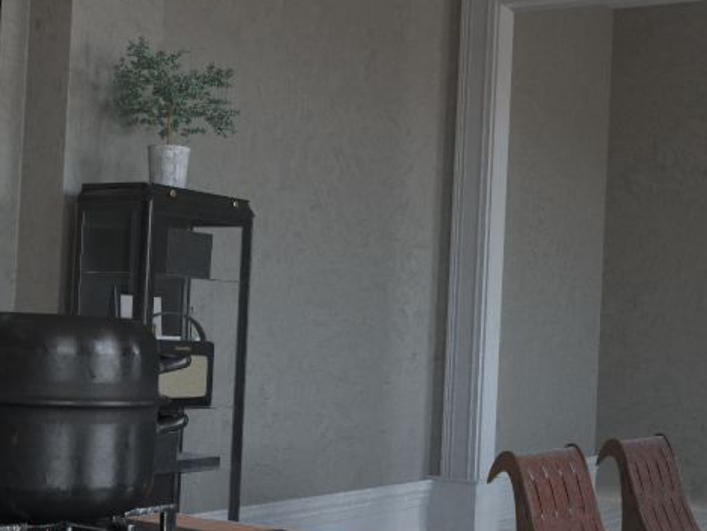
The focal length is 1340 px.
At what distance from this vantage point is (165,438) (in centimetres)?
415

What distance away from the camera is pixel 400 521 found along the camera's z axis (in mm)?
6698

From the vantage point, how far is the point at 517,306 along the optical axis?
791 cm

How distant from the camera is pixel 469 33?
702 cm

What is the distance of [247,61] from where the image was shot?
18.3 feet

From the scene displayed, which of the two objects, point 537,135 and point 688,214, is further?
point 688,214

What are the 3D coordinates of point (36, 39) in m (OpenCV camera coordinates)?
(-1.06, -0.75, 4.46)

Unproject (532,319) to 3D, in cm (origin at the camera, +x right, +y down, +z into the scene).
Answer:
(108, 32, 810)

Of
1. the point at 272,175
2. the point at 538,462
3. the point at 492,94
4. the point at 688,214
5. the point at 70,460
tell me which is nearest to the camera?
the point at 70,460

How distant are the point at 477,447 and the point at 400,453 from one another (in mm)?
422

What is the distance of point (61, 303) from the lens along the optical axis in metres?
4.35

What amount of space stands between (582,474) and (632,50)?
5464 millimetres

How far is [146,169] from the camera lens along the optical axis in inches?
186

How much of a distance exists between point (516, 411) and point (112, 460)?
7.11 m

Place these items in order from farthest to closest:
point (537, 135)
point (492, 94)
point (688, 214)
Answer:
point (688, 214), point (537, 135), point (492, 94)

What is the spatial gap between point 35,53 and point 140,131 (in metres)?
0.46

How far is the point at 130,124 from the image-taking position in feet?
14.7

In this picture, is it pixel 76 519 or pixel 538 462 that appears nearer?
pixel 76 519

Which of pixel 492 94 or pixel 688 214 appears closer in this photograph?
pixel 492 94

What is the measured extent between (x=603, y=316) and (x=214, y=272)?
202 inches

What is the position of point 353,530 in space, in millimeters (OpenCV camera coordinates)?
(-1, 1257, 6310)

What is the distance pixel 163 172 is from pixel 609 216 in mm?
5284

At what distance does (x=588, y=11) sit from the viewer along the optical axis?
346 inches
